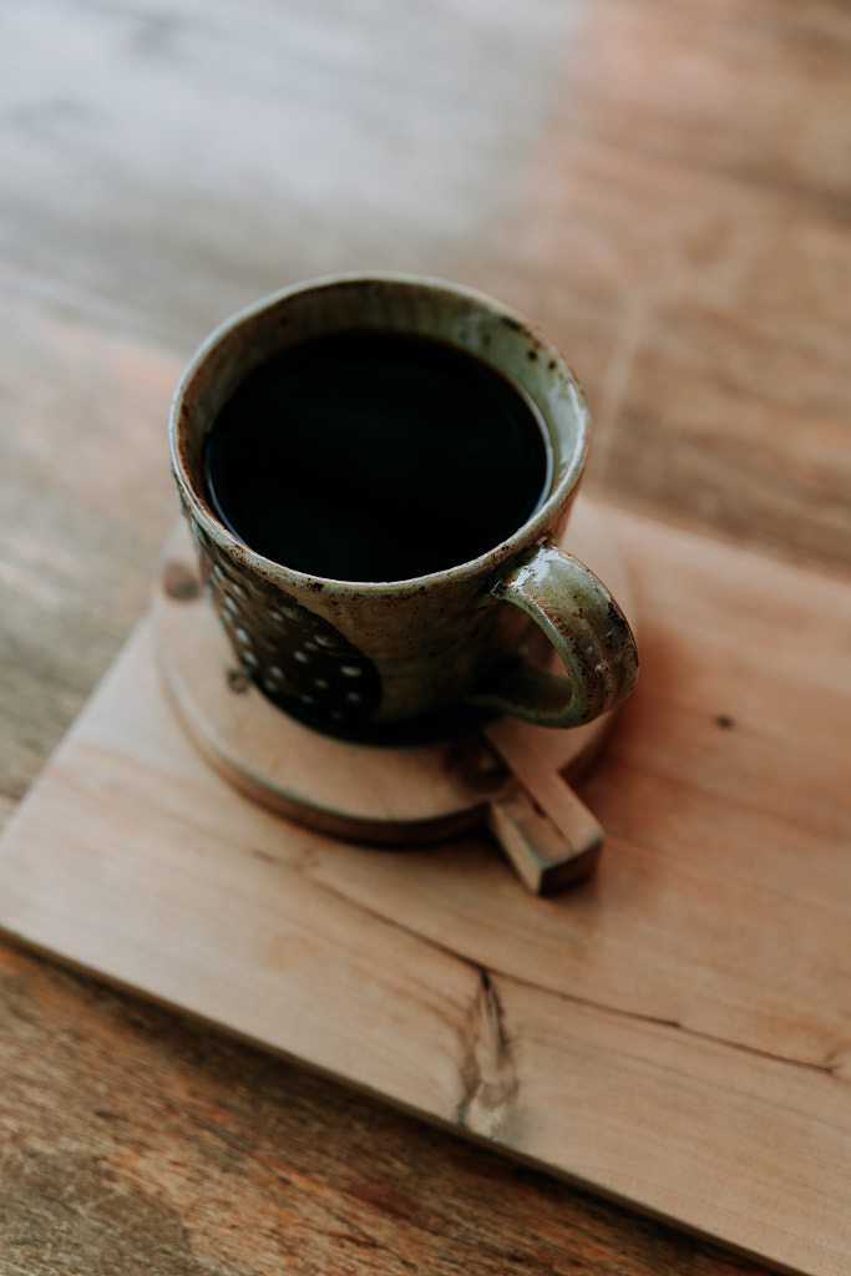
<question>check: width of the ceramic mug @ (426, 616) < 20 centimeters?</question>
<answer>Yes</answer>
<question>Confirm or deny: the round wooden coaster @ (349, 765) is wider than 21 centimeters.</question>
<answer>No</answer>
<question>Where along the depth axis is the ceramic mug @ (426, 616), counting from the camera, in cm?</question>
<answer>26.8 centimeters</answer>
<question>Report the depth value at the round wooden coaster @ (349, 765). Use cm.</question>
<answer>31.1 centimeters</answer>
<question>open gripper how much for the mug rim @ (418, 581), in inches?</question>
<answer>3.2 inches</answer>
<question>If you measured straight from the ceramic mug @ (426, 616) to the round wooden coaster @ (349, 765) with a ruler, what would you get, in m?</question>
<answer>0.057 meters</answer>
